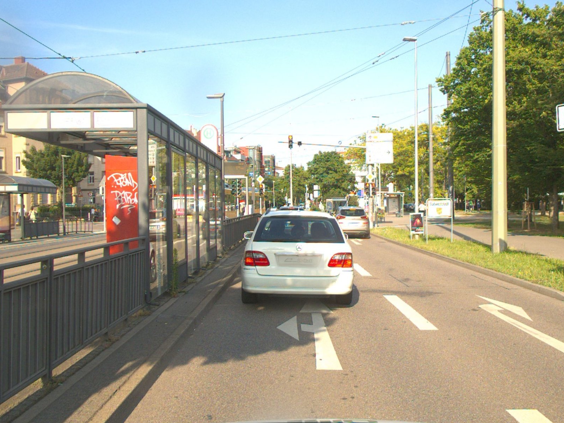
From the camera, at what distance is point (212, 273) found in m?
12.2

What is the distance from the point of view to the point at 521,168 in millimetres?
27049

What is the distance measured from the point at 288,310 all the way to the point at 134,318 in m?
2.37

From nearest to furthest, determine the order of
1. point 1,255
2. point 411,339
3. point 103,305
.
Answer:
point 103,305
point 411,339
point 1,255

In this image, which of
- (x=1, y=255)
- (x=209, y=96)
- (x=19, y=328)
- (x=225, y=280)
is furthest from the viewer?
(x=1, y=255)

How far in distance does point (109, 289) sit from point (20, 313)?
72.0 inches

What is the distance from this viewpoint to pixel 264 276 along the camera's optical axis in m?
8.12

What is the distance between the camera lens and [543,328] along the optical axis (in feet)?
24.3

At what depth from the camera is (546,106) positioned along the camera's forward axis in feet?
64.8

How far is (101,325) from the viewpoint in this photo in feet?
18.5

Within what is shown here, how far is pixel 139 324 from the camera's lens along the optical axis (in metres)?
6.81

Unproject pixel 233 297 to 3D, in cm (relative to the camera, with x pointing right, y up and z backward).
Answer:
(-84, -141, -990)

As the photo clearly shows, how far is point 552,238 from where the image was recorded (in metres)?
21.4

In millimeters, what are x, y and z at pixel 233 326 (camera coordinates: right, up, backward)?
(-638, -1437, -7500)

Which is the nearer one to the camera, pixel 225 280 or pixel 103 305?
pixel 103 305

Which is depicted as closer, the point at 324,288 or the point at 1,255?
the point at 324,288

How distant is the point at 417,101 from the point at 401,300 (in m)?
17.6

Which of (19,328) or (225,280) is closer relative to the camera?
(19,328)

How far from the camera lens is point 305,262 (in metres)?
8.23

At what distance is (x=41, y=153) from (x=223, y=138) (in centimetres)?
4736

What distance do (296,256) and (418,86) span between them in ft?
62.8

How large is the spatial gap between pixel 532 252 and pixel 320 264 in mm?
10466

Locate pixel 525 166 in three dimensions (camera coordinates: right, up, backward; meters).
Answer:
(11.72, 2.06, -26.96)
